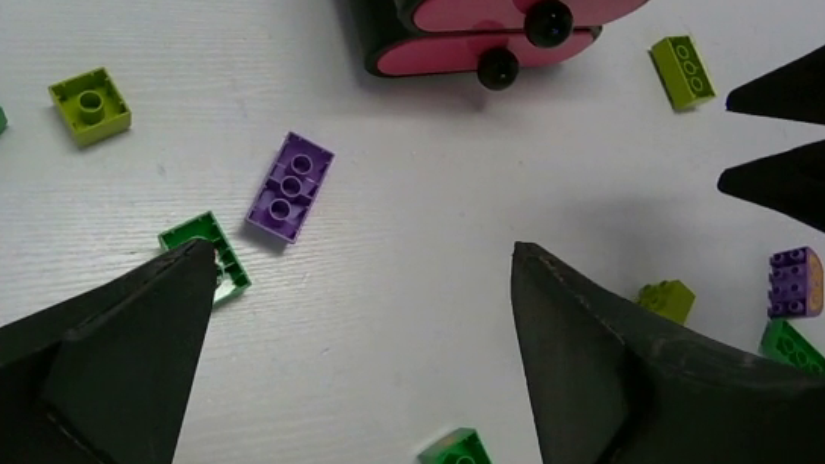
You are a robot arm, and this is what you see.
(1) Given the location of the purple lego at <290, 190>, what camera-frame translation (left/right, up/down, forward/back) would bring the green studded brick at <677, 61> to it? I need it in centimeters.
Solution: 32.0 to the left; 11.4 down; 16.1 back
(2) Is the purple lego at <290, 190> under 4.2cm across?
Solution: yes
(3) The green studded brick at <677, 61> is the destination. Which way should the lime brick at <94, 112> be pushed: left or right?
Solution: right
(4) To reach the purple lego at <290, 190>, which vertical direction in the picture must the lime brick at <94, 112> travel?
Solution: down
(5) Toward the lime brick at <94, 112>: does the green studded brick at <677, 61> go closer to the camera or farther from the camera?
Solution: closer
(6) Is the green studded brick at <677, 61> narrow enough to fit in a gripper that opens to 2cm?
Solution: no
(7) Is the lime brick at <94, 112> thinner than 1cm in width?
Solution: no
